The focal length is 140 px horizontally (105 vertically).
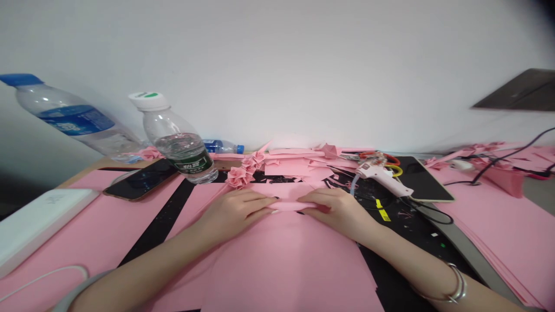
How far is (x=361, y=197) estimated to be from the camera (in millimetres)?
302

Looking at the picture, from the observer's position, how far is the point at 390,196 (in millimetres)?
305

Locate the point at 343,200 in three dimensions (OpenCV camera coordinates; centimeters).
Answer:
(9.6, 8.6, 19.9)

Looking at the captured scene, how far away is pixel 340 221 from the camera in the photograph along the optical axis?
198mm

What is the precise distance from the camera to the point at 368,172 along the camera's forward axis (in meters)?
0.31

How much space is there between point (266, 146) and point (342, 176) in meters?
0.22

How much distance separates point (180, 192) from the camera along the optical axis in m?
0.28

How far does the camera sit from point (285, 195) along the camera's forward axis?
0.29 meters

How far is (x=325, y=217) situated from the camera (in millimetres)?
218

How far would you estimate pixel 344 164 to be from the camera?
368 millimetres

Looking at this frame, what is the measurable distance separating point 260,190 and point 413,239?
298mm

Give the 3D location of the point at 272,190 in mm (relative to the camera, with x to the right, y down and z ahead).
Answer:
(-12, 100, 301)

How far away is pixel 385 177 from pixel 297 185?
7.59 inches

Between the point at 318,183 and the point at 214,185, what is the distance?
0.24 metres

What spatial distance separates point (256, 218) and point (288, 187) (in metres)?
0.11

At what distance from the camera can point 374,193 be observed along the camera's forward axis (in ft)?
1.03

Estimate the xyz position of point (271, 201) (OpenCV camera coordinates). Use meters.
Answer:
(-0.011, 0.105, 0.239)

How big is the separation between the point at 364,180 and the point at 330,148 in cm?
13.9
